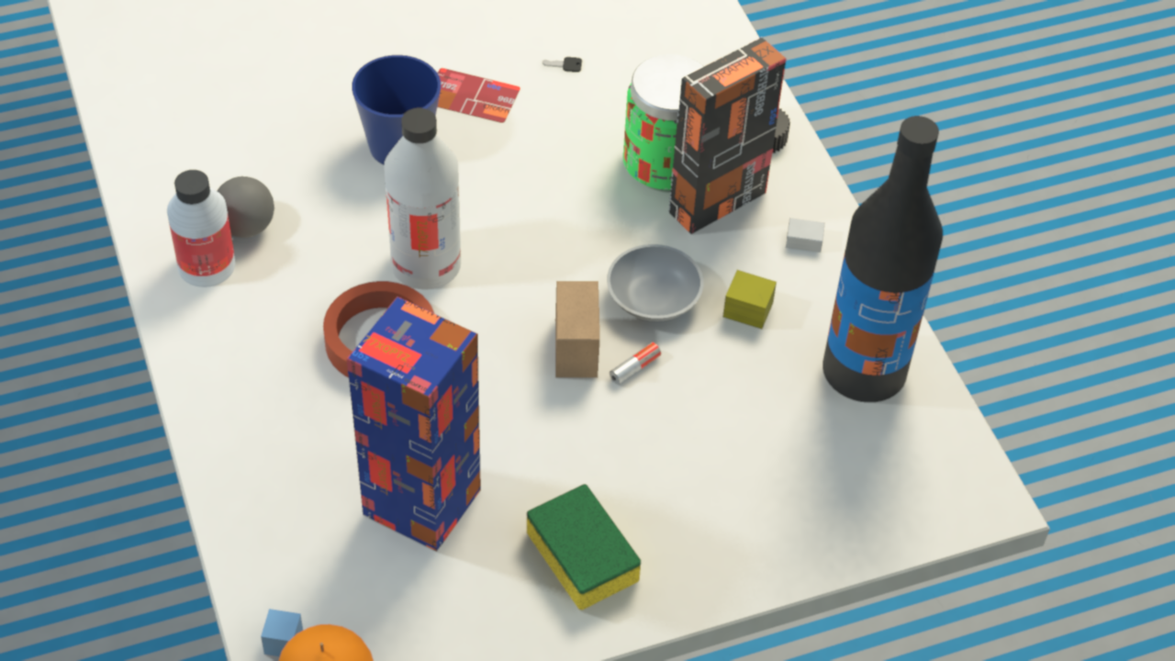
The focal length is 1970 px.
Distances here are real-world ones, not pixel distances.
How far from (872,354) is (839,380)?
0.184ft

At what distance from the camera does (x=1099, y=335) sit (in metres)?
2.897

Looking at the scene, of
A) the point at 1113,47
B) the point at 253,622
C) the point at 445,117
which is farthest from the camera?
the point at 1113,47

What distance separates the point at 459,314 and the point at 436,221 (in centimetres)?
9.7

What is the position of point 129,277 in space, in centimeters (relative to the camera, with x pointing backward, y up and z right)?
(-179.5, 4.8, -41.6)

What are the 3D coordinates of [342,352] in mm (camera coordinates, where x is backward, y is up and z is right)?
(-1718, -20, -213)

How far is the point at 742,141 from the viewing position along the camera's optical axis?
179.6 centimetres

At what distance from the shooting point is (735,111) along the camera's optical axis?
1.755 m

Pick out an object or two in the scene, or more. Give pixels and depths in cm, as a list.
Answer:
- bottle (200, 230): 173.3 cm
- key (565, 64): 198.4 cm

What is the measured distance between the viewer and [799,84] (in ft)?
10.526

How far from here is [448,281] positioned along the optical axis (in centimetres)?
180.1

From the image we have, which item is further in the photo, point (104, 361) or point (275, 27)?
point (104, 361)

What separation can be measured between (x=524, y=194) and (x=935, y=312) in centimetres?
119.1

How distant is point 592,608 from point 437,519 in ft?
0.474

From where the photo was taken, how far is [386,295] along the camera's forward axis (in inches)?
69.61

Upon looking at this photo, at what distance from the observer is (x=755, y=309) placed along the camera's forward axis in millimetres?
1763

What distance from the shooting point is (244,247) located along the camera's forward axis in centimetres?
182.3

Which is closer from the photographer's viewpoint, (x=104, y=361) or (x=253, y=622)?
(x=253, y=622)
